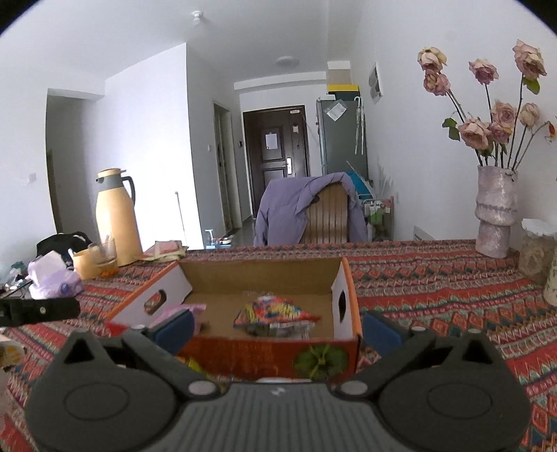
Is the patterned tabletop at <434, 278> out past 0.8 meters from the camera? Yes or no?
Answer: No.
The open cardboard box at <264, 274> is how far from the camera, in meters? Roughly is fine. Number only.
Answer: 0.48
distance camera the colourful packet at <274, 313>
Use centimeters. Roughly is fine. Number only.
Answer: 31
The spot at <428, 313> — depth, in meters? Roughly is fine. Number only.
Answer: 0.36
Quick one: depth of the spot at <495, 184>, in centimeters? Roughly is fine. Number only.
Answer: 46
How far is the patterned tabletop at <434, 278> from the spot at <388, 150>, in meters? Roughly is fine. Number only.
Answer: 1.85
